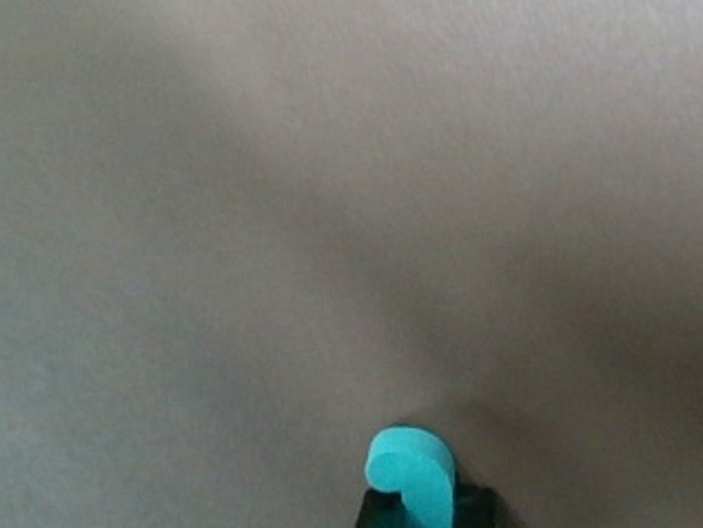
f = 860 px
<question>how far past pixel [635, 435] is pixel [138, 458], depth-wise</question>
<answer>2.9 centimetres</answer>
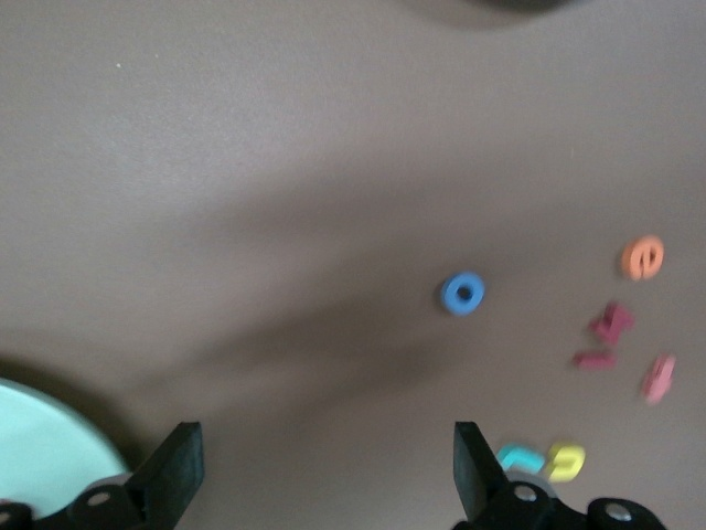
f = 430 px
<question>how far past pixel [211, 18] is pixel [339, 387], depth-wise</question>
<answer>5.7 centimetres</answer>
